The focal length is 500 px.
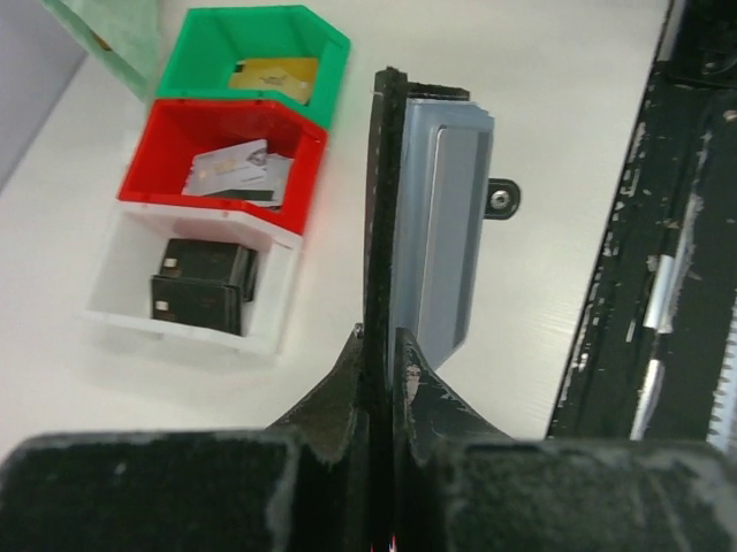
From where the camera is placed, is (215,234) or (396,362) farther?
(215,234)

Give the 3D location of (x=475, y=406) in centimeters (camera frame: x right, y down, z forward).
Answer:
(9.4, 11.5, 43.3)

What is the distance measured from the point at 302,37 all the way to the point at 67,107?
1.137 feet

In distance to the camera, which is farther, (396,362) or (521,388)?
(521,388)

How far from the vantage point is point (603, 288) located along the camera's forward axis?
0.438 metres

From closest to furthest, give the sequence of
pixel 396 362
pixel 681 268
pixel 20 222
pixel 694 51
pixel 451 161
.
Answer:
pixel 396 362
pixel 451 161
pixel 681 268
pixel 694 51
pixel 20 222

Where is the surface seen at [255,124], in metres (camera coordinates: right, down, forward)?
(-0.118, -0.158, 0.524)

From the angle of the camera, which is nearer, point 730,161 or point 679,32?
point 730,161

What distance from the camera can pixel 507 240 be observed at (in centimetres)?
47.4

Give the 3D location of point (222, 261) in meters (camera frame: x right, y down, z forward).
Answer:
(-0.147, -0.015, 0.511)

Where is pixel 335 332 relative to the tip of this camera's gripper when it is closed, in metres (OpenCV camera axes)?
(-0.036, 0.036, 0.333)

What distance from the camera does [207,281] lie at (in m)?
0.501

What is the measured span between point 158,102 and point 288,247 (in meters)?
0.212

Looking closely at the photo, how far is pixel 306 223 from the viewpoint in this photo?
52.9 centimetres

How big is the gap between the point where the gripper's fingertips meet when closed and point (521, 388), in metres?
0.318

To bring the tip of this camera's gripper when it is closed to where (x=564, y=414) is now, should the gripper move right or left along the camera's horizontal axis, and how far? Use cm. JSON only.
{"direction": "right", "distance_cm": 16.1}

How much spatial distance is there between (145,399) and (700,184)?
0.574m

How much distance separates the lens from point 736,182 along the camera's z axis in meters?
0.438

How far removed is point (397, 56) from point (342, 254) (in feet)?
0.817

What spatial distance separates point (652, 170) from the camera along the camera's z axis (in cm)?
46.2

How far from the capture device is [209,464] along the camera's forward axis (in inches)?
1.31

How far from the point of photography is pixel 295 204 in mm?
495

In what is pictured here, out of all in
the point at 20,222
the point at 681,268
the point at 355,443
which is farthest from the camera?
the point at 20,222

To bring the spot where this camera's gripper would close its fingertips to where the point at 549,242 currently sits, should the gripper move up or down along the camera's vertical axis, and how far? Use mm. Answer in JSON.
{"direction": "up", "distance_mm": 51}

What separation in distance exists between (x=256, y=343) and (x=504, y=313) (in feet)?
0.747

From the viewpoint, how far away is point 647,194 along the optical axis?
0.456 meters

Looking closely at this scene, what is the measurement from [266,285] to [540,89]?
35.0cm
